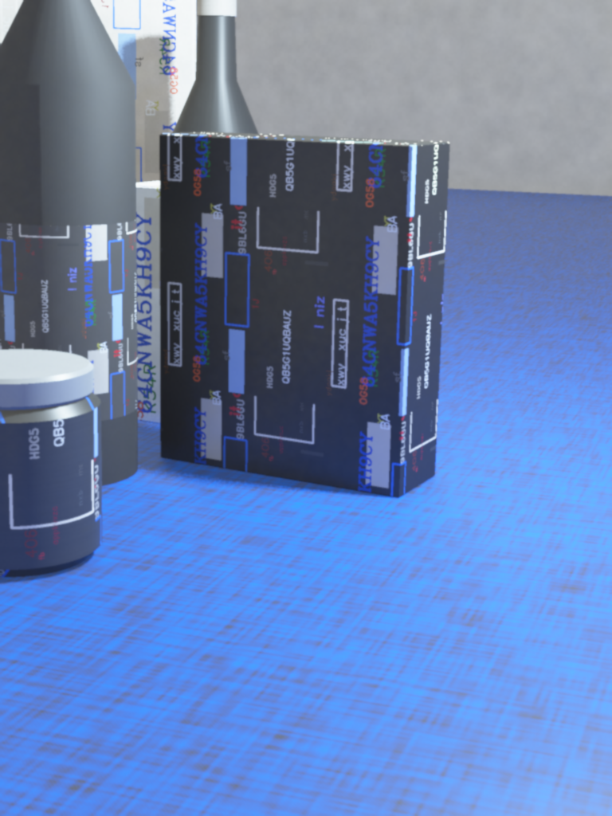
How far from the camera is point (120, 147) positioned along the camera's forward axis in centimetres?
78.6

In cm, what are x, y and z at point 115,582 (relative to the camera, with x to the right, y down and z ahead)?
(-9.2, 8.4, 66.3)

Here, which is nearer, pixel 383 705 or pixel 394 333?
pixel 383 705

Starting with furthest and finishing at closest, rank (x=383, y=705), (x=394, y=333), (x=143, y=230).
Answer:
(x=143, y=230) > (x=394, y=333) > (x=383, y=705)

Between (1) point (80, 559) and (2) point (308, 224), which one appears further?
(2) point (308, 224)

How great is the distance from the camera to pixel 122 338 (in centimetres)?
81.2

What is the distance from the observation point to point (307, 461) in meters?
0.83

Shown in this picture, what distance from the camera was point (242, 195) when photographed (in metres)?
0.82

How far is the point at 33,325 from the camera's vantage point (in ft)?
2.59

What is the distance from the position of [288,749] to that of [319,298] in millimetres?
359

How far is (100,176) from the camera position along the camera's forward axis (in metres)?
0.78

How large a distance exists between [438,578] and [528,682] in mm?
122

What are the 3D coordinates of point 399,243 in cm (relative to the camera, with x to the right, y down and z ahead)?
(5.3, -9.3, 77.6)

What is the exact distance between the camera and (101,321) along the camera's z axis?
31.38 inches

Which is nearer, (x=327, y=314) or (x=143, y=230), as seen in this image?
(x=327, y=314)

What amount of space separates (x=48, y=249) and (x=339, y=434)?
20.1cm

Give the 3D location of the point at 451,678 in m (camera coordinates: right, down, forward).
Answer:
(0.060, 0.111, 0.564)

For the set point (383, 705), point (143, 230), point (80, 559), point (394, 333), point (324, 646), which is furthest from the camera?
point (143, 230)

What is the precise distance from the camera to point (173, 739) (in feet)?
1.67

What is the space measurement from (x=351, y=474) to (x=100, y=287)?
7.24 inches

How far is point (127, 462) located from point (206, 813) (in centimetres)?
39.7

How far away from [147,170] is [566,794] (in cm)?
78.0

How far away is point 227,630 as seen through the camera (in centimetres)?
60.8
